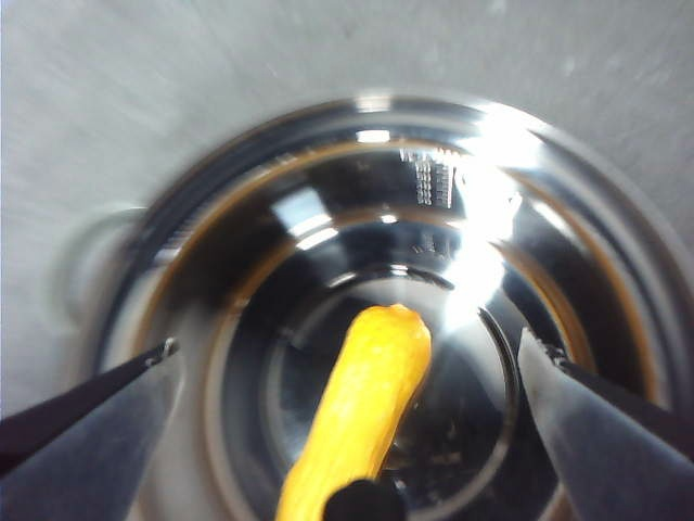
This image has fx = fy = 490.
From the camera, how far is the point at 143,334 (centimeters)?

19.6

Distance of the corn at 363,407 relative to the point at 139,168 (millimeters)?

277

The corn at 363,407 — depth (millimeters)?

210

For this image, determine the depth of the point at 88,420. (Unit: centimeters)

8.8

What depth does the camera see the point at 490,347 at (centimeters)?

25.5

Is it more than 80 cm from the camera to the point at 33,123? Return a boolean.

false

